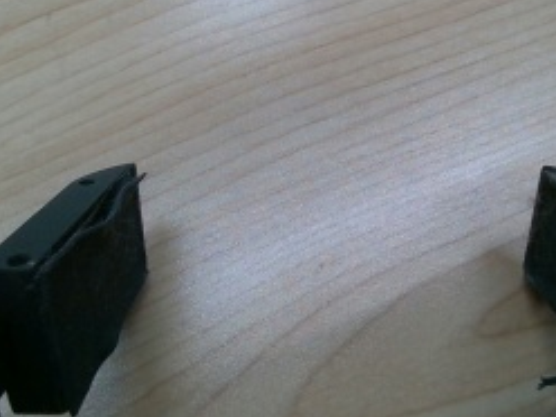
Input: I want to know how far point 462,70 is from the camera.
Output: 13.2cm.
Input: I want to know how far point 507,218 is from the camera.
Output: 11.4cm.
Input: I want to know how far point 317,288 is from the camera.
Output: 10.9cm.
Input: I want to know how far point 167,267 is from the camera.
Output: 11.1cm.
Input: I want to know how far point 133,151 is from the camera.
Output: 12.4cm.
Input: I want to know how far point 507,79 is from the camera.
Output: 13.0cm.
